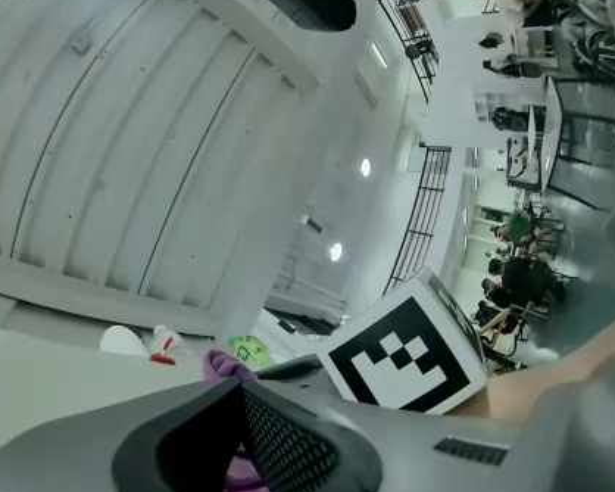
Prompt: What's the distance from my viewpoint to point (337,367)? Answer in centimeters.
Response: The depth is 10.9 cm.

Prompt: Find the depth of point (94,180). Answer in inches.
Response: 28.9 in.

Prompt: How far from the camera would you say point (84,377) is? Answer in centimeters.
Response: Roughly 9.8 cm.

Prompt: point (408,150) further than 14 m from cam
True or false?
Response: false

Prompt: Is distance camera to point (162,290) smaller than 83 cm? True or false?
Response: false

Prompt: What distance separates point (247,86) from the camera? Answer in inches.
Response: That's 49.3 in.

